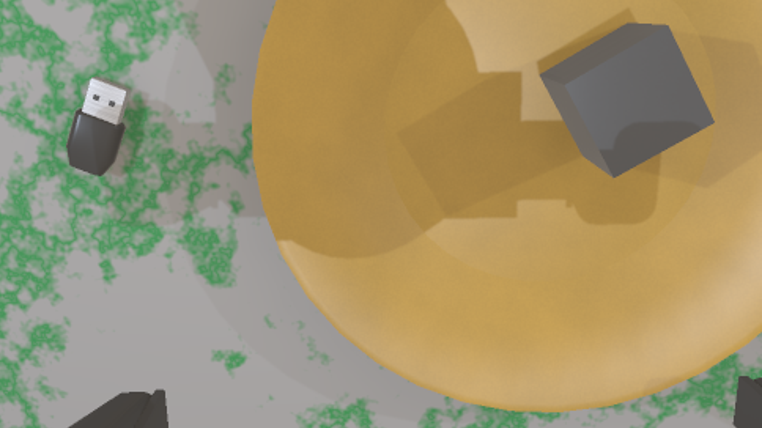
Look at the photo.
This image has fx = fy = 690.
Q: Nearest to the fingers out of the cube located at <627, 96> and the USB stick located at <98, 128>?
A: It's the cube that's closer.
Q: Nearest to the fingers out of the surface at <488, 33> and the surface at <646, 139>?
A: It's the surface at <646, 139> that's closer.
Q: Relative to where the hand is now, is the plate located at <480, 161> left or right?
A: Easy: right.
